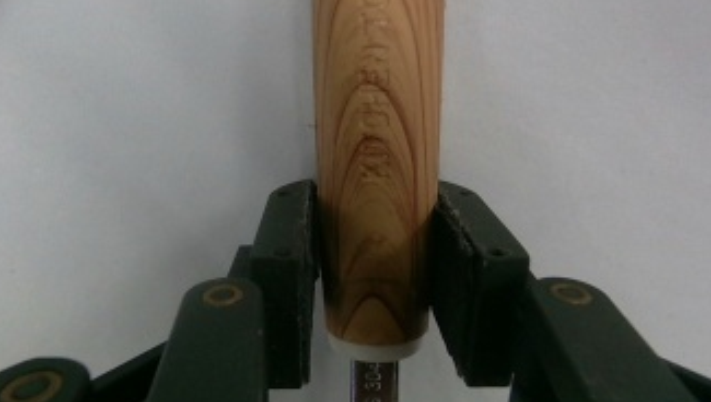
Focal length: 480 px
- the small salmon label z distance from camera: Not in this picture.
- the wooden handle @ x=377, y=129 / point x=421, y=204 distance: 1.5 cm.
- estimated depth of point x=484, y=149: 10.3 cm.
